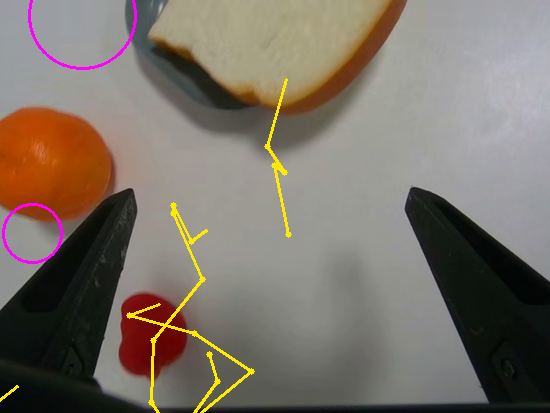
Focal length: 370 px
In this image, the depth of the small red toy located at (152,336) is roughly 220 mm.
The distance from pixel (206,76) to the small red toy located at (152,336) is 162 mm.
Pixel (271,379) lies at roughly 229 mm from the camera.
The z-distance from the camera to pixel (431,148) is 210 mm.
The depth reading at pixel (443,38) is 209 mm.
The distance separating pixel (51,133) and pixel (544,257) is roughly 276 mm.
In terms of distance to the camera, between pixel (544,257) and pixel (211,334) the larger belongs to pixel (211,334).
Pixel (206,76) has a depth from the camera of 224 mm.
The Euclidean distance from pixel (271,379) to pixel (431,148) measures 164 mm.
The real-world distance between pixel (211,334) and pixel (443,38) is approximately 223 mm.
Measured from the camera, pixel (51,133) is 208 mm away.
